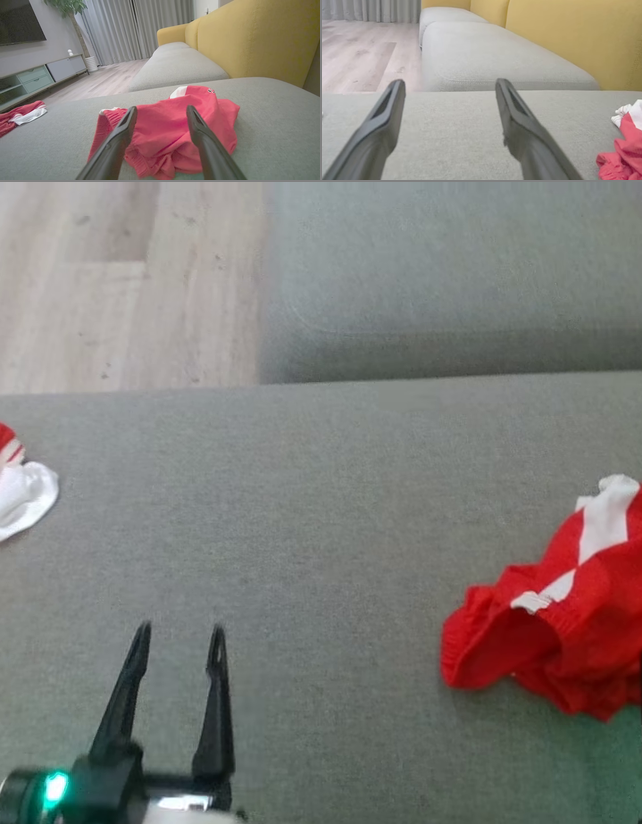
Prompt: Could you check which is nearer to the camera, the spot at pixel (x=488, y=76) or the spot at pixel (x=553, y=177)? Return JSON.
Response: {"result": "spot at pixel (x=553, y=177)"}

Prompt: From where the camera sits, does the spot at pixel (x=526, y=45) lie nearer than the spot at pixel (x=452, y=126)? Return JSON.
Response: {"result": false}

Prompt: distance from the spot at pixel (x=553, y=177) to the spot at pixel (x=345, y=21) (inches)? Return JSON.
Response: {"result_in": 154.7}

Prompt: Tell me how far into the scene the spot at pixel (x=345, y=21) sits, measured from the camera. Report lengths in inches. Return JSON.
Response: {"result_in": 126.5}

